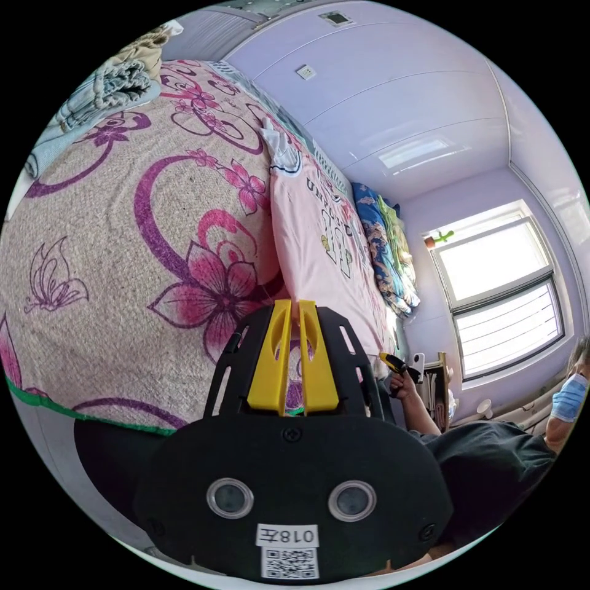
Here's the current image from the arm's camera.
**Does the surface at (435, 289) lie beyond 20 in of the camera?**
Yes.

**Okay, the surface at (263, 157) versus the surface at (165, 423): which one's closer to the camera?**
The surface at (165, 423).

**Depth of the surface at (321, 321) from the viewer in inches?**
Approximately 4.0 in.

**closest to cam between the surface at (262, 338) and the surface at (399, 340)?**
The surface at (262, 338).

**Distance of the surface at (439, 241) relative to the surface at (399, 340) in inches?**
Approximately 43.4 in.

**What is the direct line distance between the surface at (165, 423) and the surface at (263, 157) in inches?**
Approximately 20.8 in.

